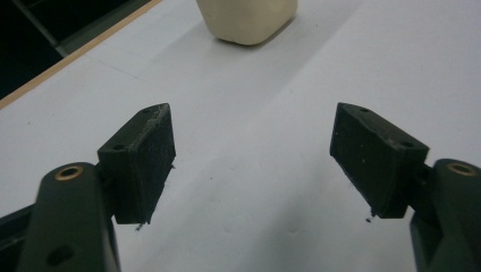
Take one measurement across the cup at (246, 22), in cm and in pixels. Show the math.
Actual size ≈ 8.2 cm
Edge pixels: (205, 22), (286, 22)
Size in pixels = 286 - 205 = 81 px
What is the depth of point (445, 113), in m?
0.15
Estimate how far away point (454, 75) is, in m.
0.16
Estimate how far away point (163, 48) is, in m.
0.30
